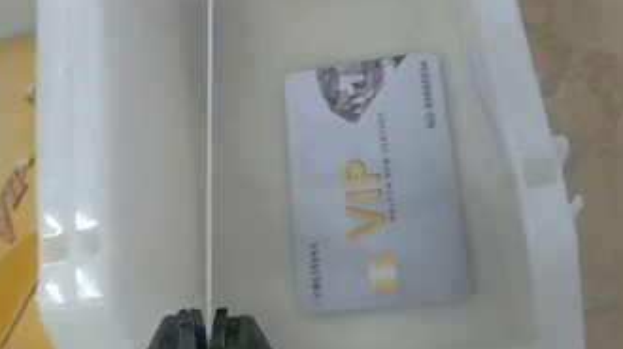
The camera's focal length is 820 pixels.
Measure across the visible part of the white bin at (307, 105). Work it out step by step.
True size: about 12.0 cm
Edges: (71, 122), (536, 89)
Size in pixels = sqrt((536 - 71)^2 + (122 - 89)^2) = 466 px
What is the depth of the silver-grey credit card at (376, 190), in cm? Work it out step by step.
True size: about 8.6 cm
Edges: (365, 61), (386, 307)
Size in pixels = sqrt((386 - 365)^2 + (307 - 61)^2) = 247 px
Distance from the camera = focal length * true size / size in pixels = 820 * 8.6 / 247 = 28.6 cm
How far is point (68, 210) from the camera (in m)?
0.218
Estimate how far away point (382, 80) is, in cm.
28.5
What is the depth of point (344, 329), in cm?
26.2
